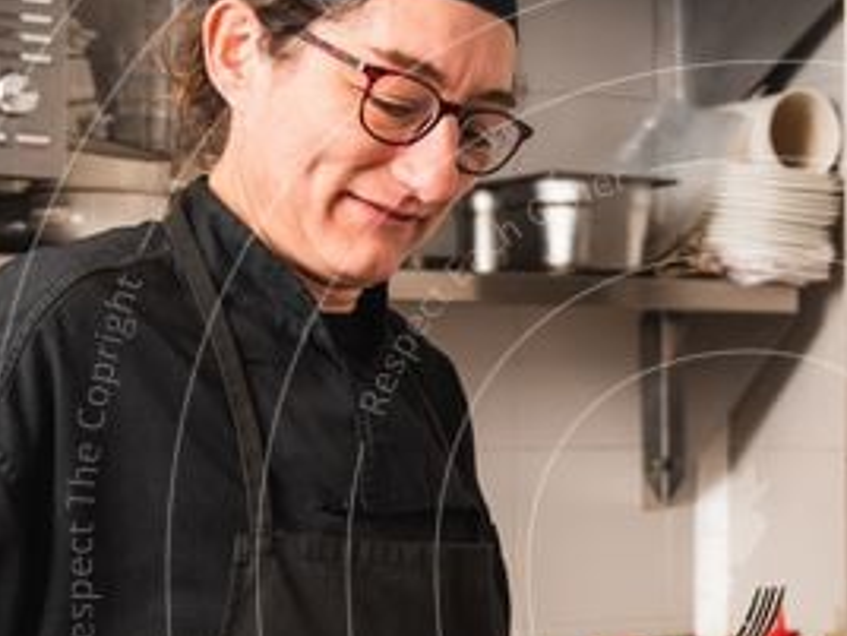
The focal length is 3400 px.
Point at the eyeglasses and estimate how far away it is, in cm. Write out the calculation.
Position in the image: (428, 109)
Endpoints: (298, 36), (513, 153)
Size in the image = √((513 - 298)² + (153 - 36)²) = 245 px
Actual size ≈ 15.8 cm
Depth = focal length · actual size / size in the image = 3400 · 15.8 / 245 = 219.3 cm
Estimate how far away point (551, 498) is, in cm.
341.0
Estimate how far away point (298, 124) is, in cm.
220.7
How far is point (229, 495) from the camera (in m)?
2.205
